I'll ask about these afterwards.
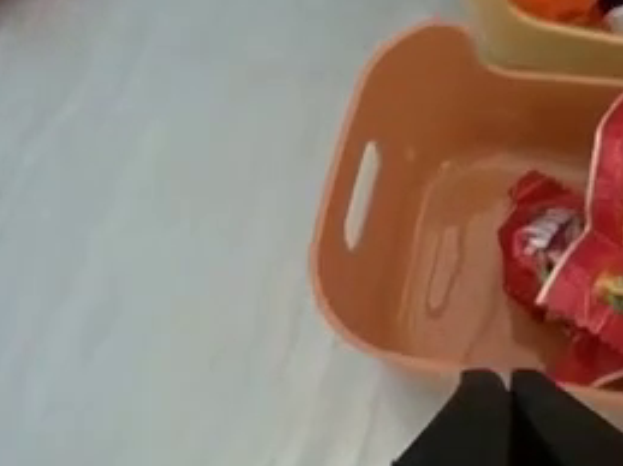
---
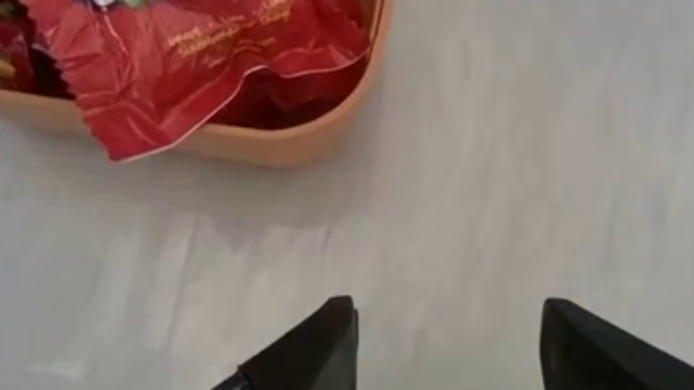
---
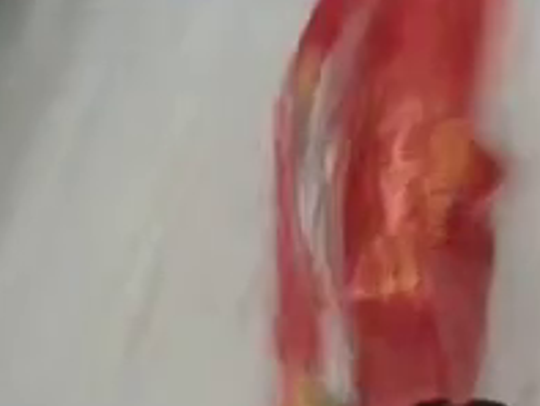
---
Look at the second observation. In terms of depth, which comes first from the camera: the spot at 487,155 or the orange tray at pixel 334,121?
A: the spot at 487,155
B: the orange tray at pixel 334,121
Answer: B
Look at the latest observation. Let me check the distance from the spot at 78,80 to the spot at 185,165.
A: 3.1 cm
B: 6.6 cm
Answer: A
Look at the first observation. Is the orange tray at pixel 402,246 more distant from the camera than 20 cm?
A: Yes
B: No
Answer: A
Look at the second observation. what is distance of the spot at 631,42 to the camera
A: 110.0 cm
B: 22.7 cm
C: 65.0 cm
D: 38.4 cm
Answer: B
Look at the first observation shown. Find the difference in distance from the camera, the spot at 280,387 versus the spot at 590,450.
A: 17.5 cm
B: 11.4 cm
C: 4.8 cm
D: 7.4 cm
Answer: A
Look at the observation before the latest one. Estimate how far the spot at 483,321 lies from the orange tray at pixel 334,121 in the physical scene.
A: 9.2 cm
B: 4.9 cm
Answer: A
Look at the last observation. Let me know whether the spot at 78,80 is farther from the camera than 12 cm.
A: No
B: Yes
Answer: B
